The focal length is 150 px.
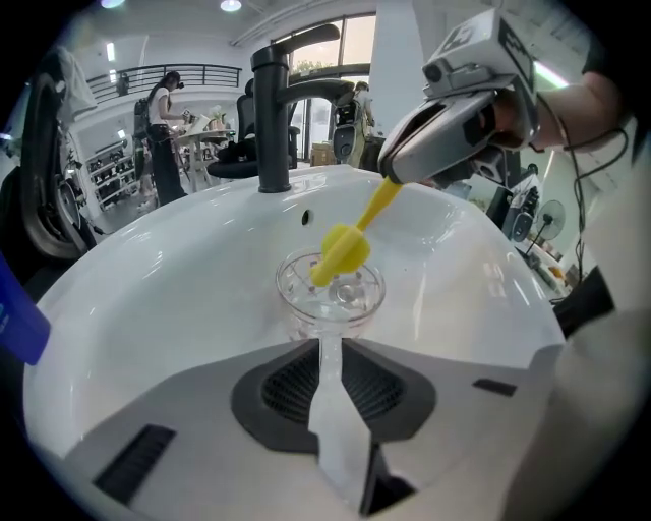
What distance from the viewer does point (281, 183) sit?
0.187 m

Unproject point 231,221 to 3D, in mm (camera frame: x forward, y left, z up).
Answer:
(127, 89, 36)

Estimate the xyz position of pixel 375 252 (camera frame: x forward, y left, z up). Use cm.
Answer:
(30.7, -10.1, 1.5)

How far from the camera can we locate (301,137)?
3563 millimetres

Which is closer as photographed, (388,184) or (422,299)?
(388,184)

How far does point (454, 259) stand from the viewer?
22.0 cm

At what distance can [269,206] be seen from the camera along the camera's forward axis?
0.516 feet

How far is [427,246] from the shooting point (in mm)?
301

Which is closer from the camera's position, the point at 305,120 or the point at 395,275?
the point at 395,275

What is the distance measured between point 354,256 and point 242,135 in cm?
142.4

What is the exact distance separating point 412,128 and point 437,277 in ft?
0.741

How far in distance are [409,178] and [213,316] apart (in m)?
0.189

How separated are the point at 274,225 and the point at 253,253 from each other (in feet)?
0.125

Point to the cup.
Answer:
[331, 290]

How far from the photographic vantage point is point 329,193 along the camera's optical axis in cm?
22.8

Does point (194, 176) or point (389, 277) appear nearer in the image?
point (389, 277)

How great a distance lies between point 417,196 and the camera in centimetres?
31.8

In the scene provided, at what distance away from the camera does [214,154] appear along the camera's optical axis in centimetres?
75.0
